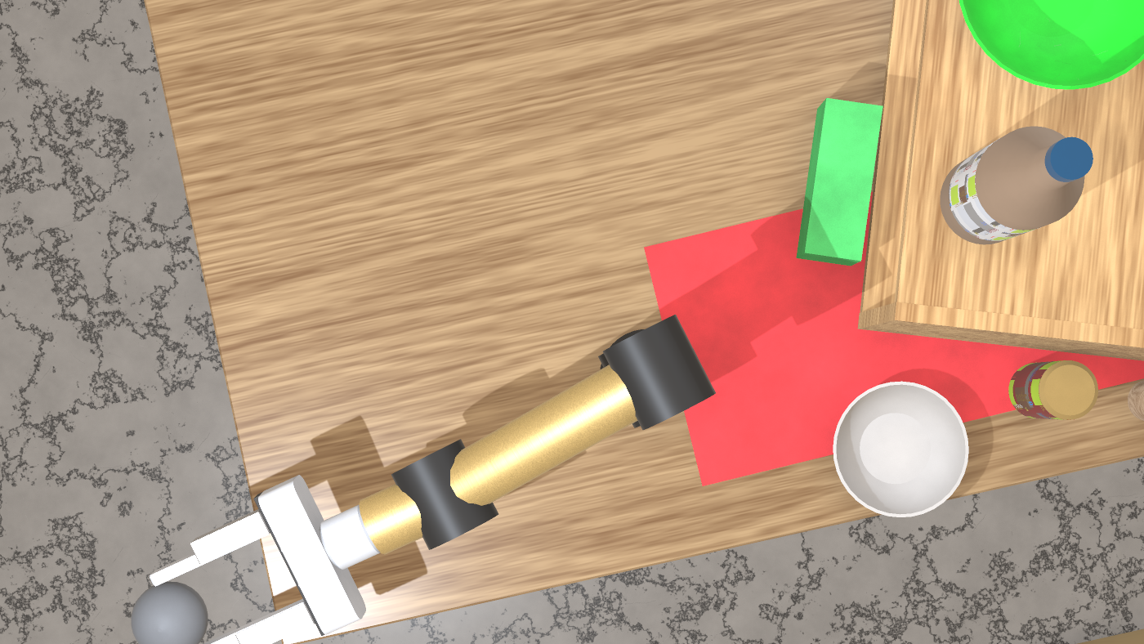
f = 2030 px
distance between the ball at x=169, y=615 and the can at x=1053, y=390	0.80 m
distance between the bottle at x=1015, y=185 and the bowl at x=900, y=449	0.48 m
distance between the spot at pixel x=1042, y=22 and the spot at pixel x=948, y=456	0.43 m
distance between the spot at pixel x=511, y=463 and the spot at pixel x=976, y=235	0.43 m
